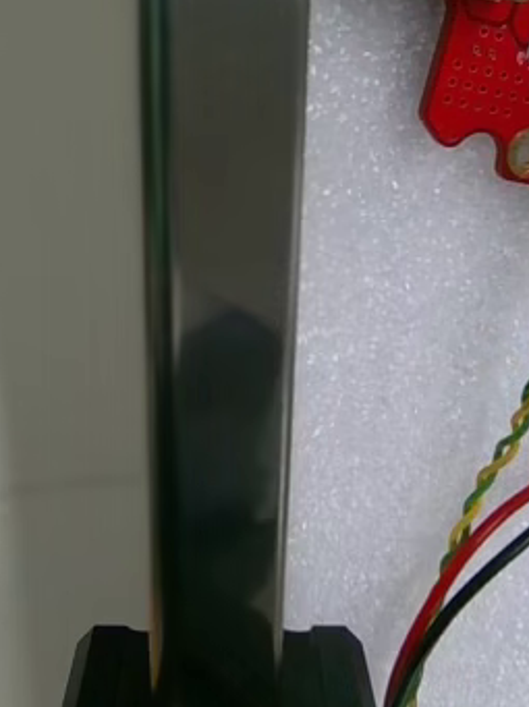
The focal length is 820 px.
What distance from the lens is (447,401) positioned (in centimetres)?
15.3

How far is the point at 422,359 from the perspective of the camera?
14.7cm

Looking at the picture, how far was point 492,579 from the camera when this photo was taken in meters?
0.179

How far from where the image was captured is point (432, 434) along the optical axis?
0.156 meters

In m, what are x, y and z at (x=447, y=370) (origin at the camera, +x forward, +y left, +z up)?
(0.150, -0.032, -0.003)

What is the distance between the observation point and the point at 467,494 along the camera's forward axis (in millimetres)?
166

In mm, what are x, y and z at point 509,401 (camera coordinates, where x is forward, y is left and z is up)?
(158, -46, -9)

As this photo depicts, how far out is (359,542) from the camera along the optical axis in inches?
6.41

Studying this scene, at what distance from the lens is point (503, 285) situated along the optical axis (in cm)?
14.5

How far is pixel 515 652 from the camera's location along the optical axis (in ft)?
0.639

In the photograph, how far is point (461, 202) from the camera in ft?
0.442
